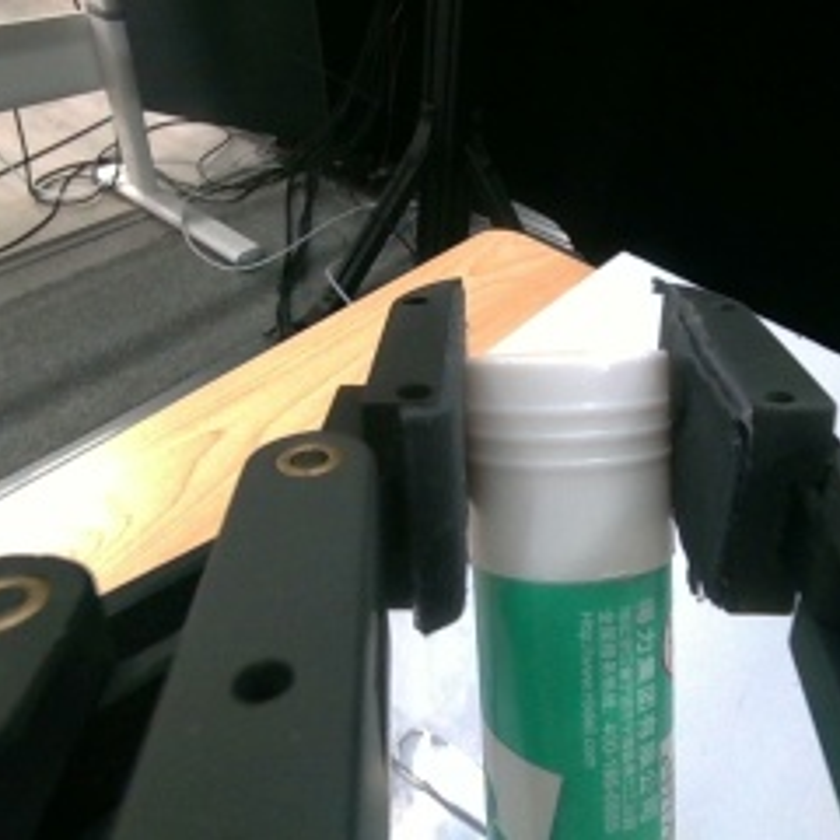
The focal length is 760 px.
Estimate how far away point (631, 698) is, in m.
0.102
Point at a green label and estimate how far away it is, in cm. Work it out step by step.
Location: (575, 638)
Edges: (484, 703), (670, 703)
Size in the image = 670 - 484 = 186 px
True size ≈ 2.6 cm
Depth = focal length · true size / size in the image = 760 · 2.6 / 186 = 10.6 cm
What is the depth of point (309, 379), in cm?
40.6
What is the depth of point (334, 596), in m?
0.061
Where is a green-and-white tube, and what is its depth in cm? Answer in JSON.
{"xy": [568, 411], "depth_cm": 9.8}
